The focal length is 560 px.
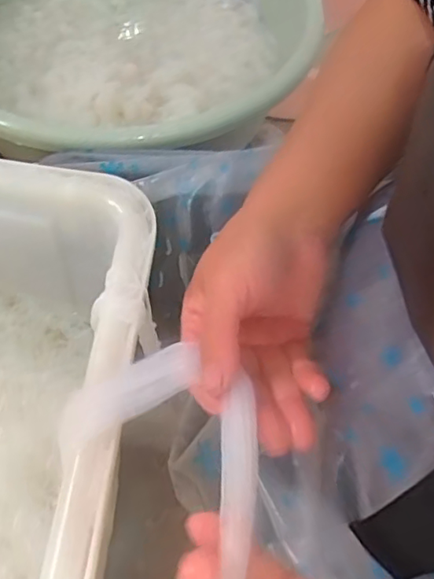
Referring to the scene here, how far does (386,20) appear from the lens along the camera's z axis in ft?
1.168

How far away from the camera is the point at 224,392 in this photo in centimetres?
29.2

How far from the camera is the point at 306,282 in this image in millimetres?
325

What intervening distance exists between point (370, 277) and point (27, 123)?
37.7cm

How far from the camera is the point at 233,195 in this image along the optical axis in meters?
0.446

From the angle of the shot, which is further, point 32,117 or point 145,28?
point 145,28

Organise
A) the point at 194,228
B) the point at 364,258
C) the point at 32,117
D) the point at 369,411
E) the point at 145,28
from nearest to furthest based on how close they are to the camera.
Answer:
1. the point at 369,411
2. the point at 364,258
3. the point at 194,228
4. the point at 32,117
5. the point at 145,28

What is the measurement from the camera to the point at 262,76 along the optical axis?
0.679 meters

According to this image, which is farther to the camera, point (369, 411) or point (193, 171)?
point (193, 171)

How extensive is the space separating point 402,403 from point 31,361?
1.178 feet

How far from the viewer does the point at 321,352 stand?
0.339m

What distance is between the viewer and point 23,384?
1.715ft

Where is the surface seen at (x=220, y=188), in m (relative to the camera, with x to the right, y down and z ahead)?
(0.003, -0.083, 0.445)

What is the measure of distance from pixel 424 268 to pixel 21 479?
378 mm

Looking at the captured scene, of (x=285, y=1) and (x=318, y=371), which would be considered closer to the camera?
(x=318, y=371)

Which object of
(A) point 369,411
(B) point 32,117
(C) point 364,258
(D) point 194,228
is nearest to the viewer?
(A) point 369,411

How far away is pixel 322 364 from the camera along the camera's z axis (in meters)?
0.333

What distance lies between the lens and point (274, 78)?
0.675 meters

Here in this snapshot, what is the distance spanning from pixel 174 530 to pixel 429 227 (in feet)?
2.031

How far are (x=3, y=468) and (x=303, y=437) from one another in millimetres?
303

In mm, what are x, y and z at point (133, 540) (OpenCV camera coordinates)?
(-107, 305, 747)

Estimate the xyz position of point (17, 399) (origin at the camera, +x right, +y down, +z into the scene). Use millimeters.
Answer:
(-182, 97, 517)

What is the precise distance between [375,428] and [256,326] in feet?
0.261
